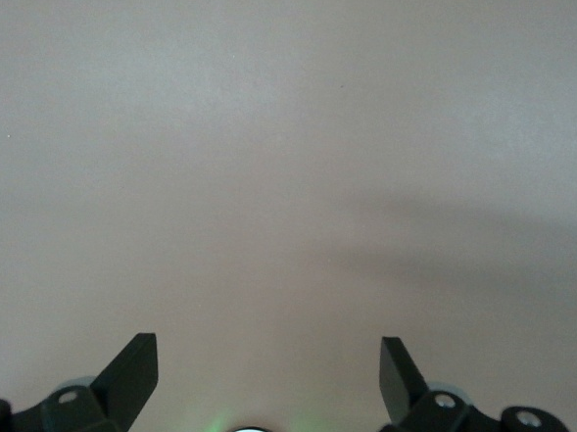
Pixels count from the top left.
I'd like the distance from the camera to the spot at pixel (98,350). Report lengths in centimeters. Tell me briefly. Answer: The spot at pixel (98,350) is at a depth of 67.5 cm.
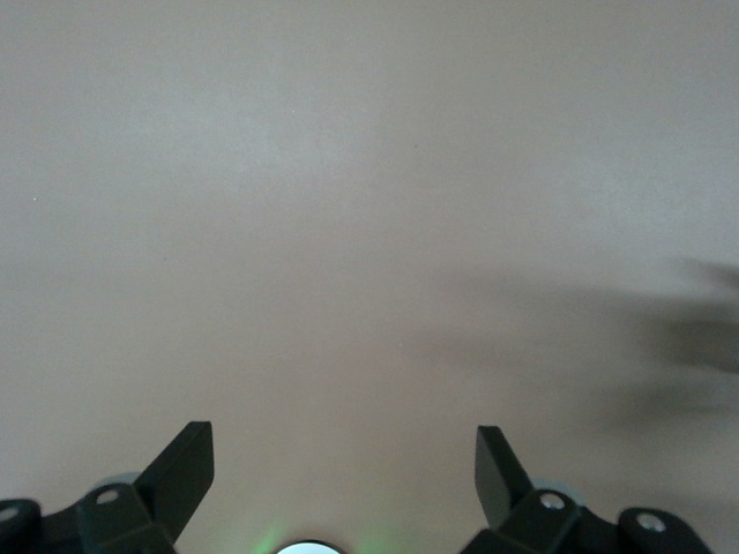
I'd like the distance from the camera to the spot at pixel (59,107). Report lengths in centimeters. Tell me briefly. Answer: The spot at pixel (59,107) is at a depth of 60.0 cm.
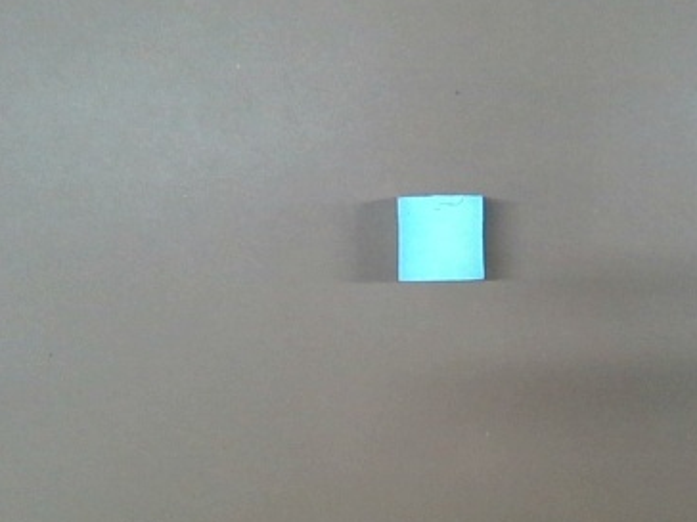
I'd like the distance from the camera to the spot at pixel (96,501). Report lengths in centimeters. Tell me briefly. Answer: The spot at pixel (96,501) is at a depth of 61.8 cm.
